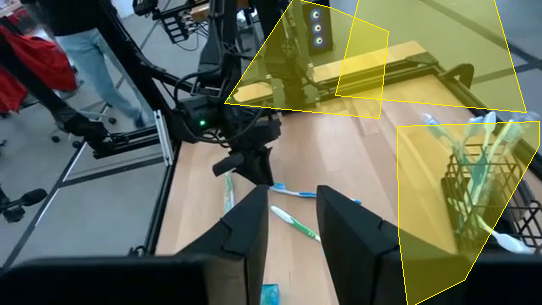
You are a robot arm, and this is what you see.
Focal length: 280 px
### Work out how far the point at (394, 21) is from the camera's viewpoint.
106.5 in.

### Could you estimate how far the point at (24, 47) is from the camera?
81.1 in.

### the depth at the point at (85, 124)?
30.0 in.

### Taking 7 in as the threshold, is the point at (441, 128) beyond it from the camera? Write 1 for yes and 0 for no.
1

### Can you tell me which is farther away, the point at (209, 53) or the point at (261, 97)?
The point at (261, 97).

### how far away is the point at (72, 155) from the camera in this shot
99.5 in.

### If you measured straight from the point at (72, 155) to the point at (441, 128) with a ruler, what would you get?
117.4 in.

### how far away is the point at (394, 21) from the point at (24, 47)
126.0 in.

